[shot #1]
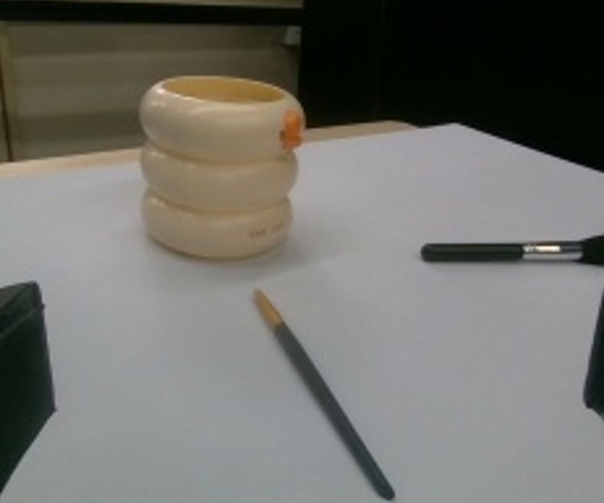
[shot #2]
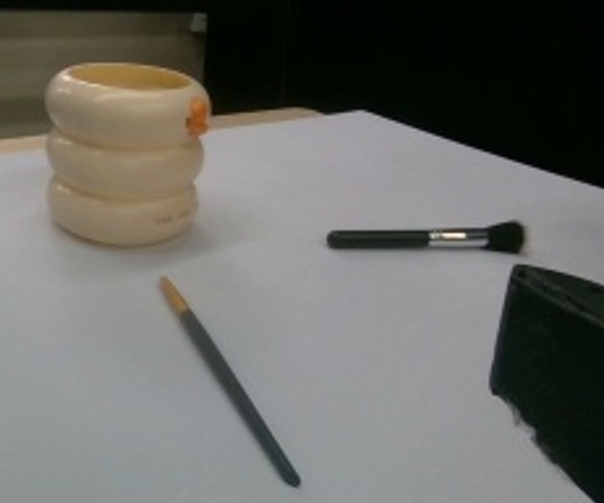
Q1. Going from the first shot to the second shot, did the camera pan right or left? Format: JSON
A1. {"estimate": "right"}

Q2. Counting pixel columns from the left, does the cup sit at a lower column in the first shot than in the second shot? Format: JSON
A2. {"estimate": "no"}

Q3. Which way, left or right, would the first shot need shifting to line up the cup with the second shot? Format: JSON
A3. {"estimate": "left"}

